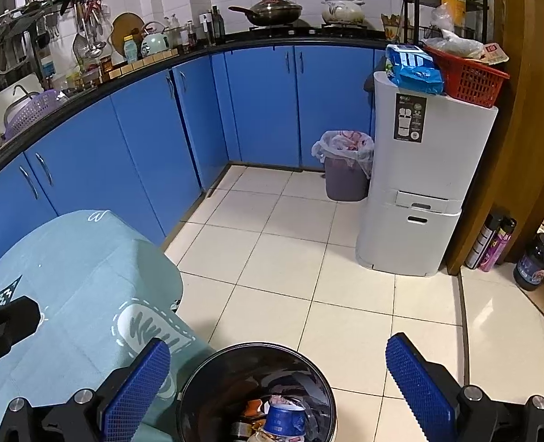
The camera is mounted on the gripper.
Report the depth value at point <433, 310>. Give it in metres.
It's 0.841 m away.

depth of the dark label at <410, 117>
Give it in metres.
The dark label at <410, 117> sits about 0.615 m away.

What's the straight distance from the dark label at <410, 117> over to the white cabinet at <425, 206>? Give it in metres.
~0.306 m

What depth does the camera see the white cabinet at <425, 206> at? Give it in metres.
It's about 0.782 m away.

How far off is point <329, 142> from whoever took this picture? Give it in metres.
Roughly 1.253 m.

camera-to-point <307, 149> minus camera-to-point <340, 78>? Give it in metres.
0.322 m more distance.

